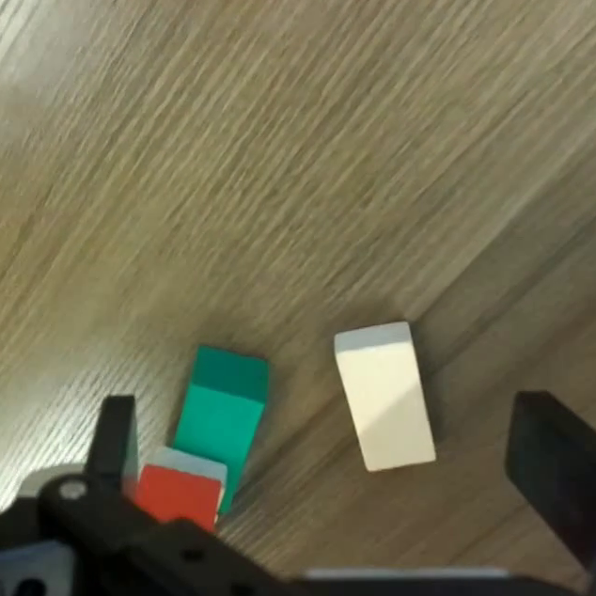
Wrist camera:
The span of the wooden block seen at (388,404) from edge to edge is 2.9 cm.
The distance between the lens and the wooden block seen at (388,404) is 27.2 cm.
